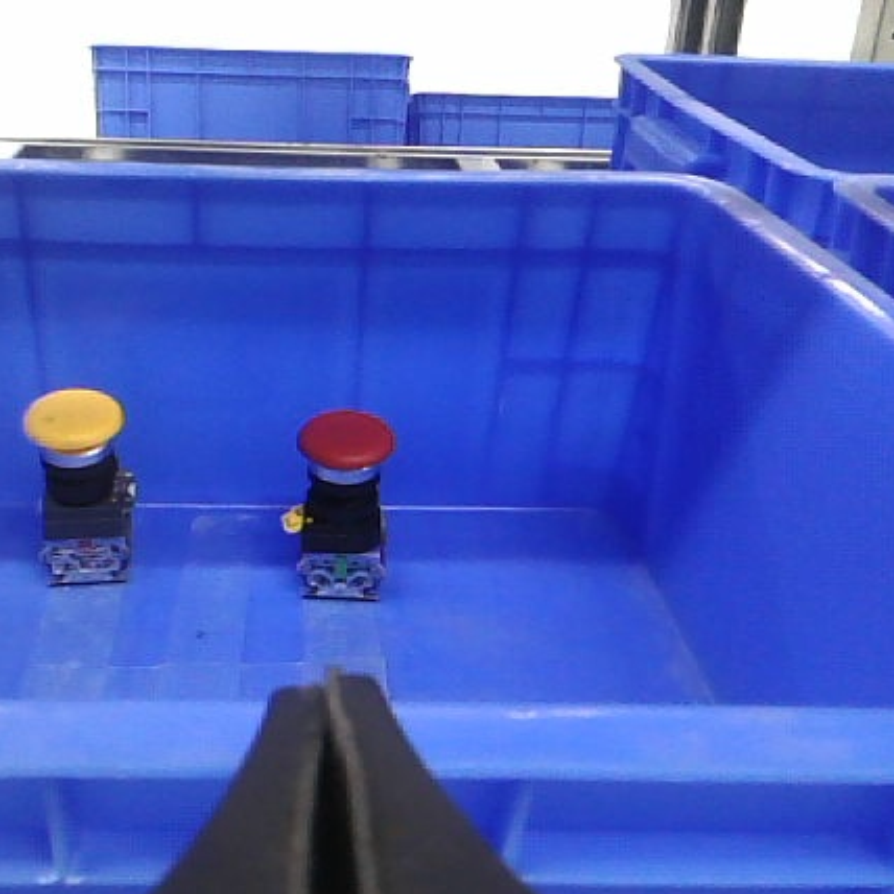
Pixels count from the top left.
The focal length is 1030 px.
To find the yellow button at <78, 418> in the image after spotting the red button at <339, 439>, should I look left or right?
Left
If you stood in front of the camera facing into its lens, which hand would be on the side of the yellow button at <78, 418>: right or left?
Right
